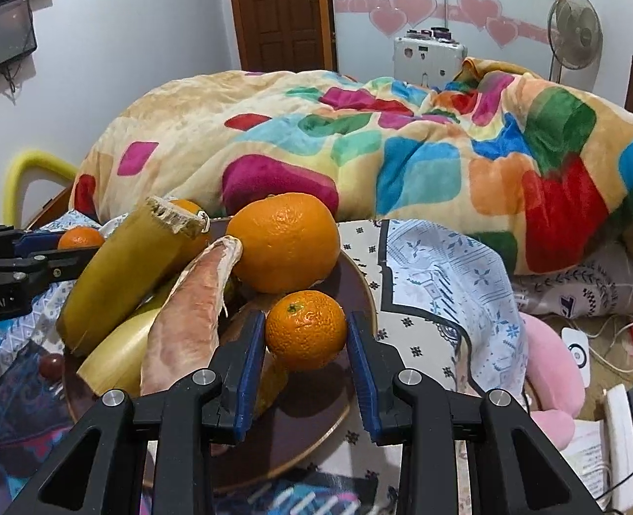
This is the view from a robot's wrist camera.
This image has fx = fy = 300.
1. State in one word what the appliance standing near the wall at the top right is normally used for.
Cooling
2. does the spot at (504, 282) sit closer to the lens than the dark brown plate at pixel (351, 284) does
No
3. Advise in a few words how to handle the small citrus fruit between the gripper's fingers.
Grip it gently, without squeezing hard.
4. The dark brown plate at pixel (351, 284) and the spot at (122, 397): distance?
Approximately 0.137 meters
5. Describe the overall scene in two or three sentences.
A gripper with blue-lined black fingers is positioned around a small orange citrus fruit on a plate that also holds a larger orange fruit, yellowish-green pieces and a pinkish peeled piece. Behind the plate is a rumpled, multicoloured blanket, with patterned cloths around it. In the background are a brown door, a fan and a pale wall decorated with pink hearts.
